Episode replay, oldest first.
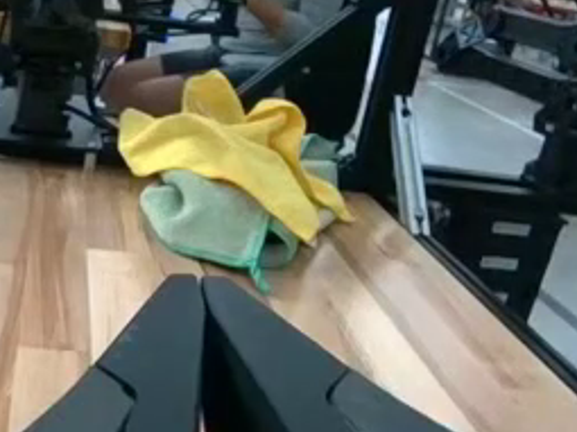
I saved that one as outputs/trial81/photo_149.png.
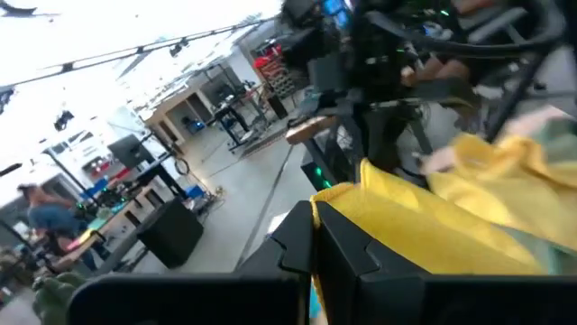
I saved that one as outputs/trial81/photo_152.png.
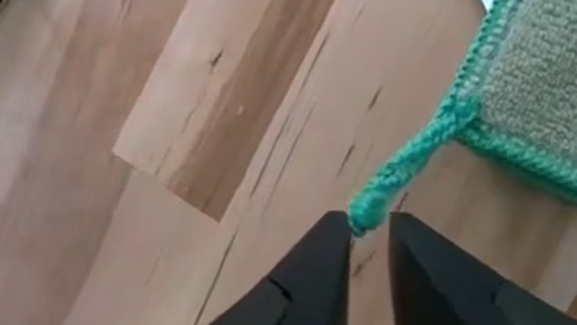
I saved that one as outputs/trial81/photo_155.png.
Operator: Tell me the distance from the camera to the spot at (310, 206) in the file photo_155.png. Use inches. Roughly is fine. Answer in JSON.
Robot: {"estimate_in": 6}
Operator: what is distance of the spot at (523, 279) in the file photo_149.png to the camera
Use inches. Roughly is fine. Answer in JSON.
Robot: {"estimate_in": 37}
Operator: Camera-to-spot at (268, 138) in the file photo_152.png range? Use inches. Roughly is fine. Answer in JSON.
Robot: {"estimate_in": 223}
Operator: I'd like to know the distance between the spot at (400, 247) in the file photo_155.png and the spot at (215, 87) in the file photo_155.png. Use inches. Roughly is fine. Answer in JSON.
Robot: {"estimate_in": 4}
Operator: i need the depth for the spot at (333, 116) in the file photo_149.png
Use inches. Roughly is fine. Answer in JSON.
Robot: {"estimate_in": 34}
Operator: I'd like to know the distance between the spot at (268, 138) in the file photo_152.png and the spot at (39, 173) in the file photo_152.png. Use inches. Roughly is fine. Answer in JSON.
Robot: {"estimate_in": 139}
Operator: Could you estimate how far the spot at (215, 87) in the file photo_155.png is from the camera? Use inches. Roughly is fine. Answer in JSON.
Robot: {"estimate_in": 7}
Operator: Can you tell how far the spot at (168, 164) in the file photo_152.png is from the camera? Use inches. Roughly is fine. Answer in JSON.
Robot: {"estimate_in": 181}
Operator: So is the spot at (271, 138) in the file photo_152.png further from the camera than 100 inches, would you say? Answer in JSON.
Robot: {"estimate": true}
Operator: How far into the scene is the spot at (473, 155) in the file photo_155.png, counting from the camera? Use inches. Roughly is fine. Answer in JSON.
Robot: {"estimate_in": 5}
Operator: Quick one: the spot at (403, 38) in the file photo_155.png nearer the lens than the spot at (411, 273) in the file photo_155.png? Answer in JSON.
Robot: {"estimate": false}
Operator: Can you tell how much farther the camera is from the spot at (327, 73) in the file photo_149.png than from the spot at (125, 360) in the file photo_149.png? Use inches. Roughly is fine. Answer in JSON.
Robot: {"estimate_in": 29}
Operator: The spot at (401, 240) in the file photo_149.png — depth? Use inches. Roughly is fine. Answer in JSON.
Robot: {"estimate_in": 29}
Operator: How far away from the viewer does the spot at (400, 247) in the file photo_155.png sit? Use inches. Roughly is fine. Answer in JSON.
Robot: {"estimate_in": 4}
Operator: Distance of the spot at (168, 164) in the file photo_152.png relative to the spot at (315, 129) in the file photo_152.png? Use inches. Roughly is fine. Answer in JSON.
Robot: {"estimate_in": 140}
